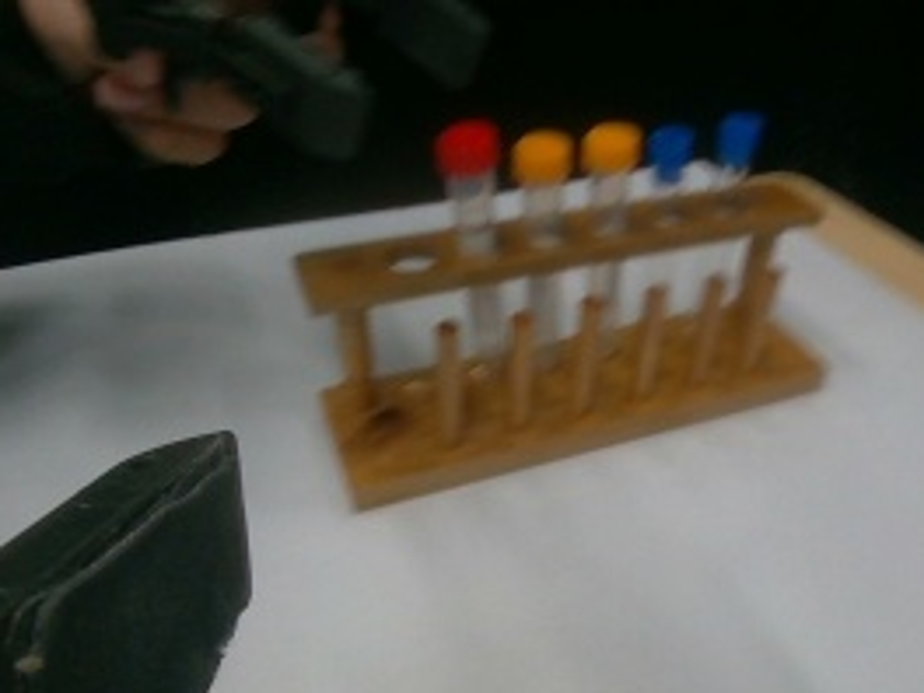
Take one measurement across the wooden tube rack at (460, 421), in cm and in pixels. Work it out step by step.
Actual span: about 19.5 cm
Opposite edges: (343, 379), (775, 288)
Span in the image = sqrt((775 - 343)^2 + (379 - 288)^2) = 441 px
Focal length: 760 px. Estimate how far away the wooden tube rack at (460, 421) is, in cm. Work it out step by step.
Distance from the camera = focal length * actual span / span in the image = 760 * 19.5 / 441 = 33.6 cm
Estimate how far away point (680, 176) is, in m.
0.324
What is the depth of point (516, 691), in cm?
25.4
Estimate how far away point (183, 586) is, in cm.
7.4
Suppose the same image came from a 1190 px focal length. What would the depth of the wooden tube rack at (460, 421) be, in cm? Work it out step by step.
Distance from the camera = focal length * actual span / span in the image = 1190 * 19.5 / 441 = 52.6 cm
